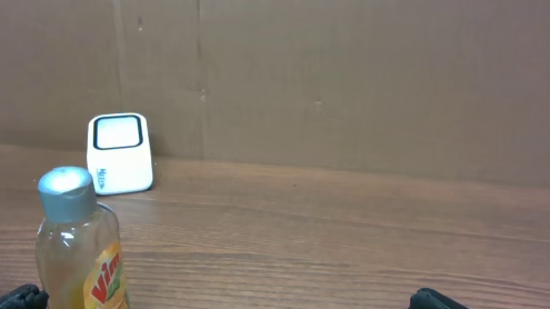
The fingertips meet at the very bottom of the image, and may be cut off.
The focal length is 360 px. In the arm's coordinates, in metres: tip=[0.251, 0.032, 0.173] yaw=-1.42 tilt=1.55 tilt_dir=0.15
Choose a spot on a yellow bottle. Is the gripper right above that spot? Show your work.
Yellow bottle: at (80, 268)
Going straight down, the gripper lands: below the image
Error right in the image ≈ -0.098 m
Error up in the image ≈ 0.105 m
Image right, in the arm's axes = (cos(yaw), sin(yaw)) = (cos(-1.42), sin(-1.42)) = (0.150, -0.989)
Image up, in the arm's axes = (-sin(yaw), cos(yaw)) = (0.989, 0.150)
Move = error right × image right + error up × image up = -0.098 × (0.150, -0.989) + 0.105 × (0.989, 0.150) = (0.089, 0.113) m
Goal = tip + move = (0.251, 0.032) + (0.089, 0.113) = (0.340, 0.145) m
Distance to move = √(0.089² + 0.113²) = 0.144 m
Lined up (within 0.02 m)? 0.144 ≥ 0.02, so no
